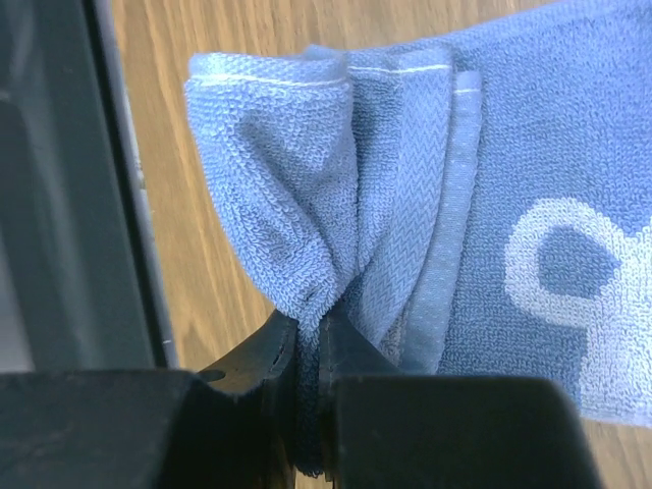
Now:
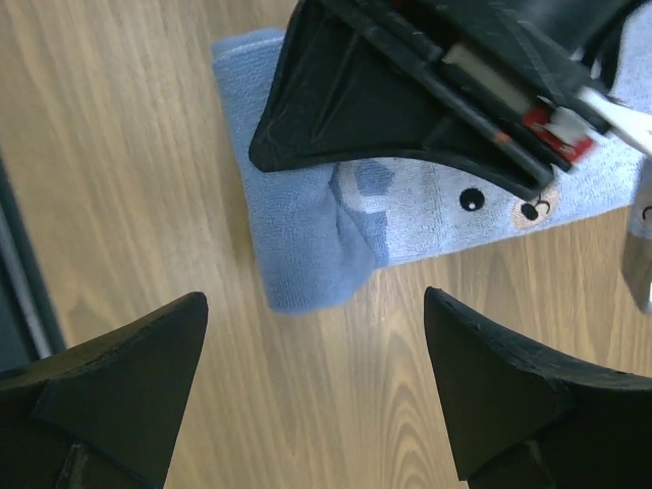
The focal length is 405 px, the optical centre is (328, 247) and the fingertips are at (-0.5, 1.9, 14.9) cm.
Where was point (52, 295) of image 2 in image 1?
[170, 317]
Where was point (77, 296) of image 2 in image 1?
[190, 322]
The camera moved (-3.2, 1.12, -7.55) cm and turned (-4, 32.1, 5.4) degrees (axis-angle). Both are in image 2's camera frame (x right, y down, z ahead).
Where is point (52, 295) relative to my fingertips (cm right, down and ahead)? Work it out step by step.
In image 1: (170, 317)
Lens distortion: small
With the camera's turn undone = (170, 317) rotated by (4, -32.1, -5.4) degrees = (-197, 354)
Parallax in x = -197 - 52 = -249 px
Pixels from centre = -197 - 328 = -525 px
Depth = (focal length * move right - pixels from centre * move ahead) / parallax = (405 * (-3.2) - (-525) * (-7.55)) / (-249) = (-1296 - 3963.75) / (-249) = -5259.75 / (-249) = 21.1 cm
Right of the camera: about -14.6 cm
Down from the camera: about 2.6 cm
Offset = (right, down, depth) - fingertips = (-14.6, 2.6, 21.1) - (-0.5, 1.9, 14.9) = (-14.1, 0.7, 6.2) cm
Would the fingertips close on that exact spot? no
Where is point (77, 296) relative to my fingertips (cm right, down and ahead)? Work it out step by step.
In image 1: (190, 322)
Lens distortion: small
With the camera's turn undone = (190, 322) rotated by (4, -32.1, -5.4) degrees = (-151, 354)
Parallax in x = -151 - 77 = -228 px
Pixels from centre = -151 - 328 = -479 px
Depth = (focal length * move right - pixels from centre * move ahead) / parallax = (405 * (-3.2) - (-479) * (-7.55)) / (-228) = (-1296 - 3616.45) / (-228) = -4912.45 / (-228) = 21.5 cm
Right of the camera = (x - centre x) * depth / focal length = (77 - 328) * 21.5 / 405 = -13.3 cm
Down from the camera = (y - centre y) * depth / focal length = (296 - 247) * 21.5 / 405 = 2.6 cm
Offset = (right, down, depth) - fingertips = (-13.3, 2.6, 21.5) - (-0.5, 1.9, 14.9) = (-12.8, 0.7, 6.6) cm
Would the fingertips close on that exact spot? no
